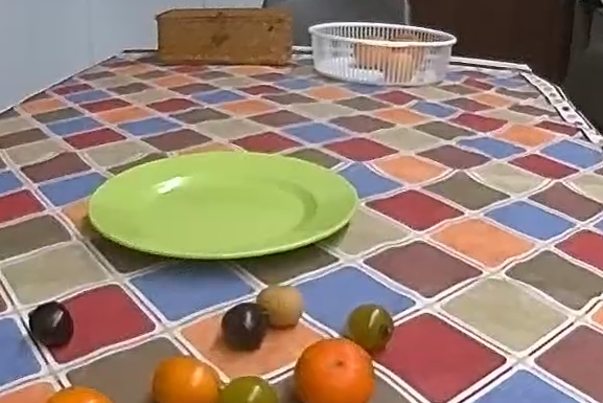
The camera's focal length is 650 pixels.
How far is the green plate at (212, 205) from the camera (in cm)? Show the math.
Physical span ≈ 22.0 cm
Opposite edges: (89, 205), (356, 205)
Span in the image = 356 - 89 = 267 px
Depth = focal length × physical span / span in the image = 650 × 22.0 / 267 = 53.6 cm
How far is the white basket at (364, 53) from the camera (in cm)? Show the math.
Physical span ≈ 23.6 cm
Opposite edges: (311, 49), (449, 57)
Span in the image = √((449 - 311)² + (57 - 49)²) = 138 px
Depth = focal length × physical span / span in the image = 650 × 23.6 / 138 = 111.2 cm
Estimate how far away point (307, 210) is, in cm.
53.2
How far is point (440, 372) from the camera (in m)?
0.356
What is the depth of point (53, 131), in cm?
78.3
